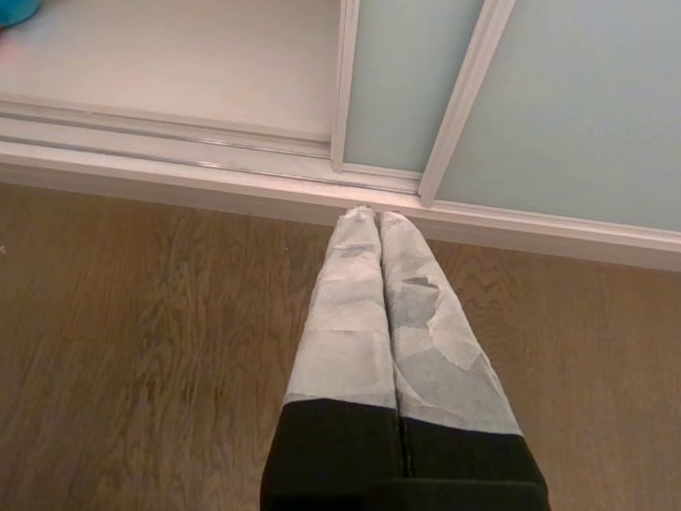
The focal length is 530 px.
(1) Which is the more faraway one, the point at [218, 376] or the point at [239, 18]?
Solution: point at [239, 18]
(2) What depth would a depth sensor at the camera report for the point at [381, 83]? I need it in m.
Solution: 0.62
(3) Relative to the camera, is the point at [430, 194] farther off than the point at [527, 58]? (yes/no)
Solution: yes
